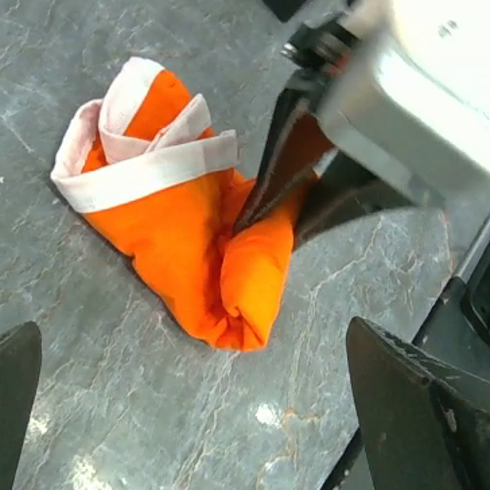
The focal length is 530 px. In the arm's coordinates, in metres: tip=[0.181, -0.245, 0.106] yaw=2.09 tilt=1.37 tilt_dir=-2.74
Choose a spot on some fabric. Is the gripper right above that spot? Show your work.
Fabric: pixel (146, 170)
Going straight down, the gripper lands at: (84, 400)
Gap right in the image ≈ 0.005 m
Gap up in the image ≈ 0.096 m
Image right, in the arm's axes = (cos(yaw), sin(yaw)) = (cos(2.09), sin(2.09)) = (-0.496, 0.868)
Image up, in the arm's axes = (-sin(yaw), cos(yaw)) = (-0.868, -0.496)
Move = gap right × image right + gap up × image up = 0.005 × (-0.496, 0.868) + 0.096 × (-0.868, -0.496) = (-0.086, -0.043) m
New position = tip + move = (0.181, -0.245) + (-0.086, -0.043) = (0.095, -0.288) m
Distance to move = √((-0.086)² + (-0.043)²) = 0.096 m
Lined up (within 0.02 m)? 0.096 ≥ 0.02, so no
